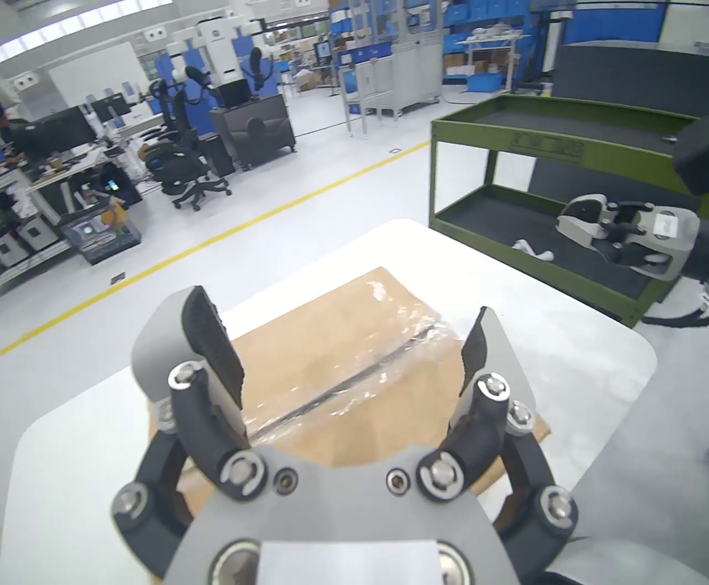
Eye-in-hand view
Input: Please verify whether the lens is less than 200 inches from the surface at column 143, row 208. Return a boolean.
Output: true
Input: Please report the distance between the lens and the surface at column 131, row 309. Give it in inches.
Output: 66 inches
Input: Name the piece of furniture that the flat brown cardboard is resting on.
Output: A white table
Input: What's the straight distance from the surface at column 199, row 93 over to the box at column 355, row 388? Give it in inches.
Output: 164 inches
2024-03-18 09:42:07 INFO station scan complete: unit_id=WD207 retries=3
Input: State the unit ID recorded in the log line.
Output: The unit ID recorded is WD207.
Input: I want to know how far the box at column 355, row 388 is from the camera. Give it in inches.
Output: 9 inches
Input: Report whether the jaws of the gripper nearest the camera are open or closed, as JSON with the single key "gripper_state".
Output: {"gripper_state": "open"}
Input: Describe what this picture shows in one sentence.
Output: A robot gripper is held over a white table with brown cardboard and clear plastic wrap on it, in a workshop with a green cart, desks, an office chair and other robotic equipment.
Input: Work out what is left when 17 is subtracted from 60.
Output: 43
